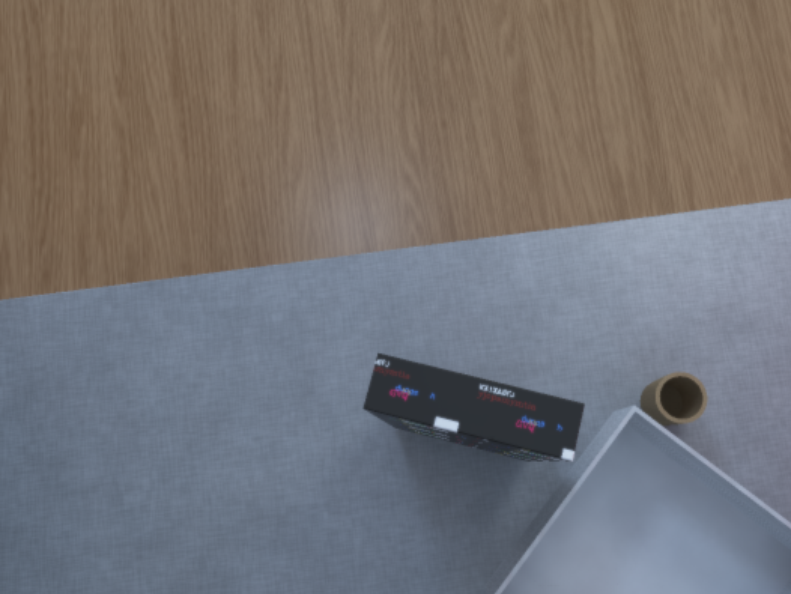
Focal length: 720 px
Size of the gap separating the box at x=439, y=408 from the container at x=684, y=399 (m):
0.102
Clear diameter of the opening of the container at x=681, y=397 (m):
0.038
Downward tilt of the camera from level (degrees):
76
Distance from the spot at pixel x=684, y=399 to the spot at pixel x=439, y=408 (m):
0.340
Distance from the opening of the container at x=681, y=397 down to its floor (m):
0.054
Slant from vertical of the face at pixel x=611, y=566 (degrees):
90
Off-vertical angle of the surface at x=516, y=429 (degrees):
90
